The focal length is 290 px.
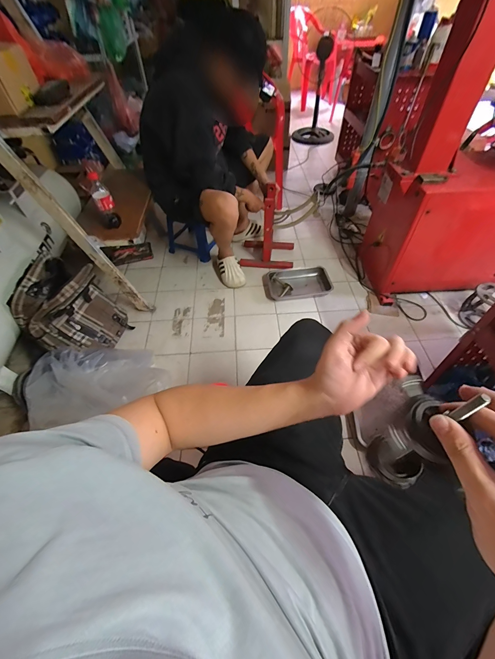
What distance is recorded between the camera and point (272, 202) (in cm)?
127.4

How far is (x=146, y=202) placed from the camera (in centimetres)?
116.4

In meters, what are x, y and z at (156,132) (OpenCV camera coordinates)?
(-0.347, -0.754, 1.097)

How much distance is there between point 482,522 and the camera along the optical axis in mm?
180

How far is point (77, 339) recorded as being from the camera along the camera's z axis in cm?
105.6

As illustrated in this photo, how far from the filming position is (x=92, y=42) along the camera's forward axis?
5.200 ft

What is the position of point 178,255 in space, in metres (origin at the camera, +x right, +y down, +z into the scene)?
(-0.378, -0.411, 1.580)

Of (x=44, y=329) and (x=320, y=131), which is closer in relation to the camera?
(x=44, y=329)

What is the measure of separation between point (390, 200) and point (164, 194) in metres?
0.987

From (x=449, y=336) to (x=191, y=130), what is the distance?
130.7 cm

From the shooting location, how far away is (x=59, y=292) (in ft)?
2.981

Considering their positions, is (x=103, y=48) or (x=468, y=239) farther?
(x=103, y=48)

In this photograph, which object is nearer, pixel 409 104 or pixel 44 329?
pixel 44 329

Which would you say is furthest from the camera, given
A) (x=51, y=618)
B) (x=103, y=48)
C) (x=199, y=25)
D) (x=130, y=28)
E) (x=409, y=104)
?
(x=130, y=28)

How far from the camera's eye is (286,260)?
1.544 m

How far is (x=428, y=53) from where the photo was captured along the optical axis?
125.3 cm

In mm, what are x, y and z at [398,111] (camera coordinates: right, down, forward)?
(744, -1083, 1418)

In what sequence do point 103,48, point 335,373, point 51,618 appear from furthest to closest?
point 103,48 → point 335,373 → point 51,618

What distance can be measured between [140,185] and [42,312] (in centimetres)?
63.1

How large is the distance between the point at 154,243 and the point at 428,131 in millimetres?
1311

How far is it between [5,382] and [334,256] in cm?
152.0

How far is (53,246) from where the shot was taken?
3.832 feet

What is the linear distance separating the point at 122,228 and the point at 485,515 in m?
1.213
